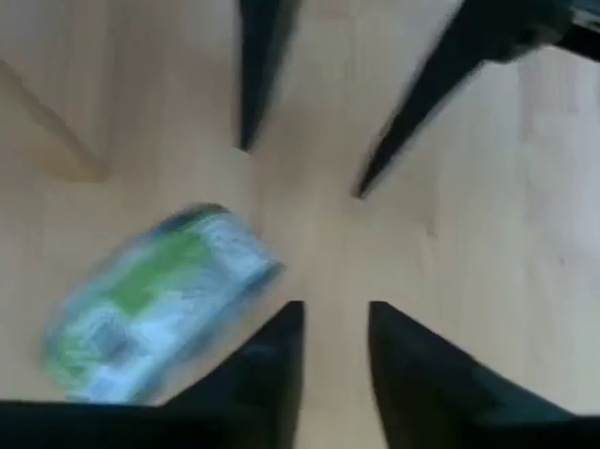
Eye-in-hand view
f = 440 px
Am I, at my fingertips, closer than 2.3 centimetres to the green-labelled tin at (176, 285)? Return a boolean. false
